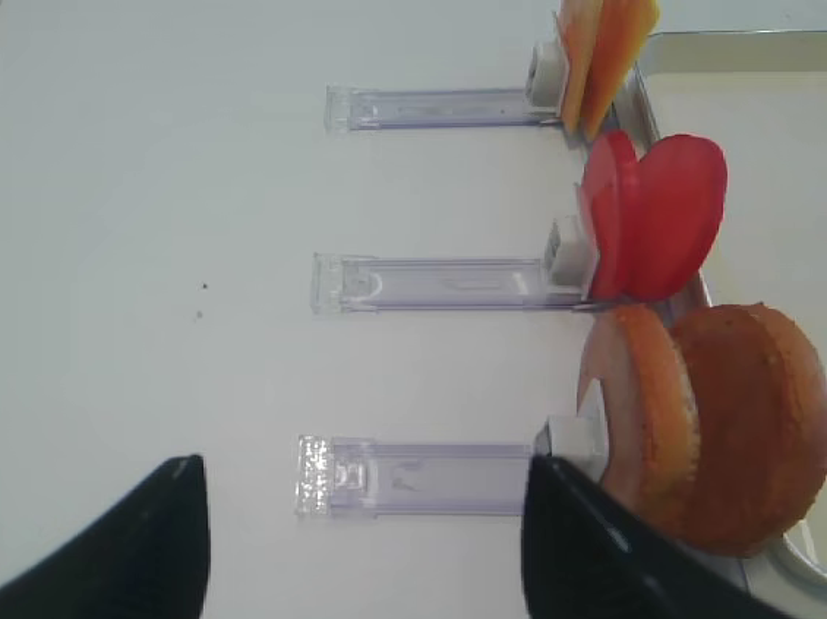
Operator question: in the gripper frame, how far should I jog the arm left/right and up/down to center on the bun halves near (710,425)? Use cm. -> right 13.5cm, down 6.9cm
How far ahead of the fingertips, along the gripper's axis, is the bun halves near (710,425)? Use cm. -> 14.0cm
